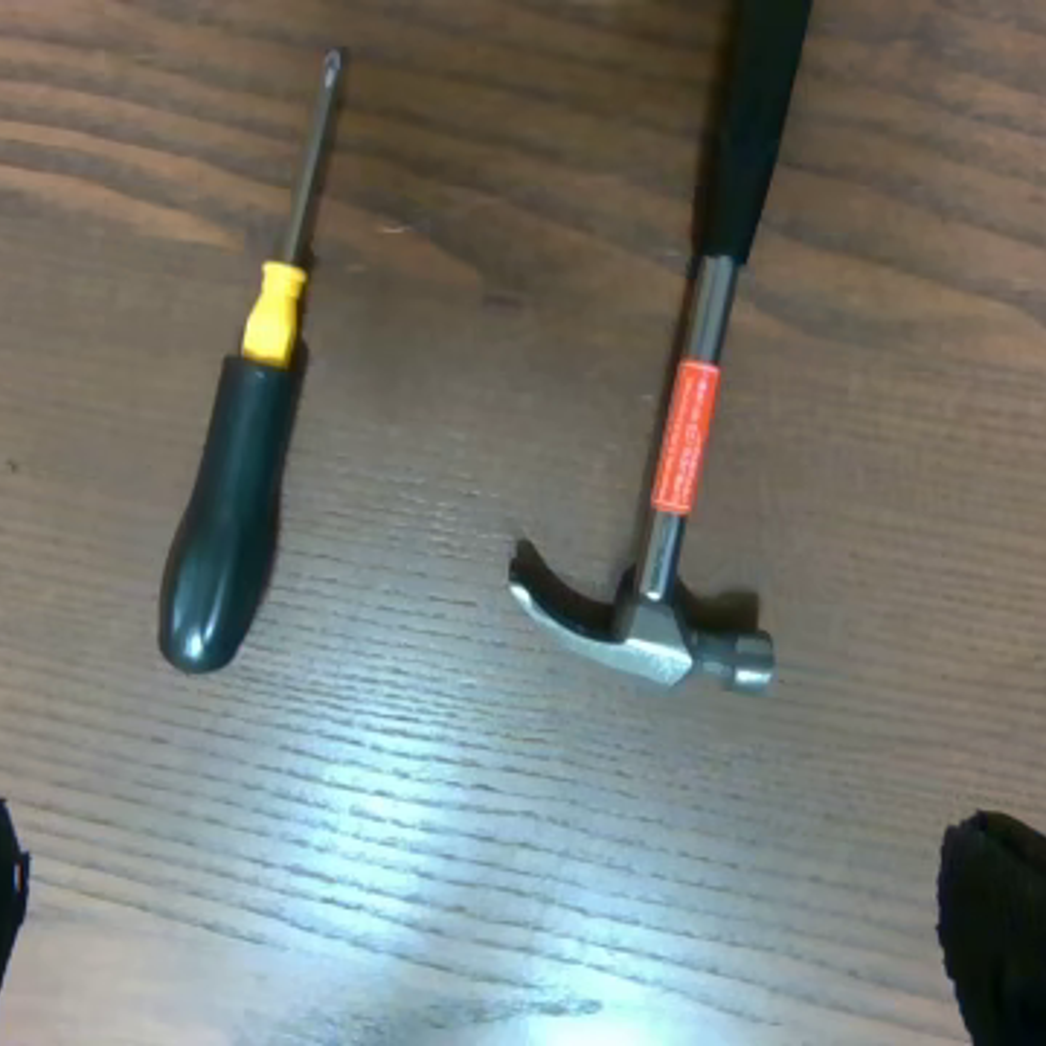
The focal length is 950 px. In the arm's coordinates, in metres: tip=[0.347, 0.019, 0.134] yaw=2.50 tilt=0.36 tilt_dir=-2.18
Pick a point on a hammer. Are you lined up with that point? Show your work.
Hammer: at (640, 637)
Going straight down, the gripper lands at: (486, 603)
Error right in the picture ≈ 0.036 m
Error up in the picture ≈ -0.005 m
Picture right, in the arm's axes = (cos(yaw), sin(yaw)) = (cos(2.50), sin(2.50)) = (-0.801, 0.598)
Picture up, in the arm's axes = (-sin(yaw), cos(yaw)) = (-0.598, -0.801)
Move = error right * picture right + error up * picture up = 0.036 * (-0.801, 0.598) + (-0.005) * (-0.598, -0.801) = (-0.026, 0.026) m
Goal = tip + move = (0.347, 0.019) + (-0.026, 0.026) = (0.321, 0.045) m
Distance to move = sqrt((-0.026)^2 + 0.026^2) = 0.037 m
Lined up (within 0.02 m)? 0.037 >= 0.02, so no
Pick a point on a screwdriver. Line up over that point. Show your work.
Screwdriver: at (222, 553)
Going straight down, the gripper lands at: (486, 603)
Error right in the picture ≈ -0.063 m
Error up in the picture ≈ 0.014 m
Picture right, in the arm's axes = (cos(yaw), sin(yaw)) = (cos(2.50), sin(2.50)) = (-0.801, 0.598)
Picture up, in the arm's axes = (-sin(yaw), cos(yaw)) = (-0.598, -0.801)
Move = error right * picture right + error up * picture up = -0.063 * (-0.801, 0.598) + 0.014 * (-0.598, -0.801) = (0.042, -0.049) m
Goal = tip + move = (0.347, 0.019) + (0.042, -0.049) = (0.389, -0.030) m
Distance to move = sqrt(0.042^2 + (-0.049)^2) = 0.065 m
Lined up before moving (within 0.02 m)? 0.065 >= 0.02, so no
